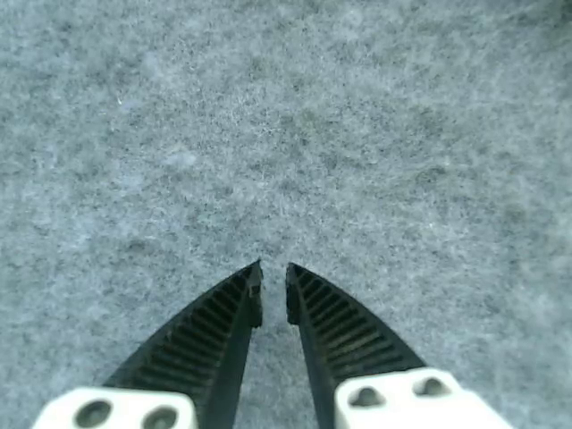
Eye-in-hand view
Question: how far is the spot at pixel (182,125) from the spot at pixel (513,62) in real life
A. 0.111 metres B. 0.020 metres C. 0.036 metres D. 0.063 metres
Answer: A.

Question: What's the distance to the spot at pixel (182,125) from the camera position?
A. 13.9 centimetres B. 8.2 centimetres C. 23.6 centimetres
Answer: A.

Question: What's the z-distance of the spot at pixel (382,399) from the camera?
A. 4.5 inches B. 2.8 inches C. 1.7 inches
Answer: B.

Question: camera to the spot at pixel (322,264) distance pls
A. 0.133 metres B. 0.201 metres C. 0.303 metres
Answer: A.

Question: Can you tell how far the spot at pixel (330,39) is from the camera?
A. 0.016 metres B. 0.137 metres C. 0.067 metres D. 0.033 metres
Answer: B.

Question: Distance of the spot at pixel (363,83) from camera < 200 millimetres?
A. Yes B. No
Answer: A.

